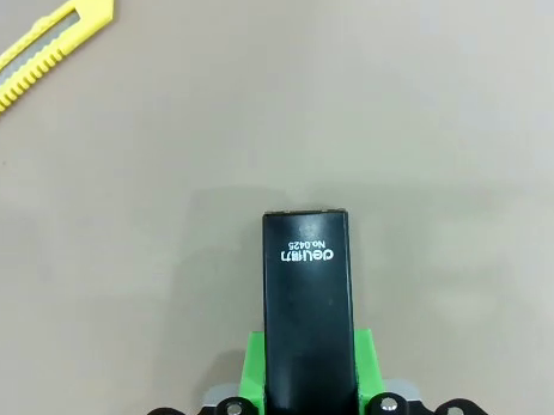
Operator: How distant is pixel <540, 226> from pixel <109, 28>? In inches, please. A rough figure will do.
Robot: about 9 inches
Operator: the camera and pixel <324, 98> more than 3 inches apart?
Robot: yes
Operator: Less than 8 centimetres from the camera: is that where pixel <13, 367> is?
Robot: no
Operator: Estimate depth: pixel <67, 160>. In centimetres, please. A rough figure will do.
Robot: about 18 centimetres
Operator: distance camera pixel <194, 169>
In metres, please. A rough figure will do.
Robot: about 0.18 metres
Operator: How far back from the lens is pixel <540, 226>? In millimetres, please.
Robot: about 175 millimetres
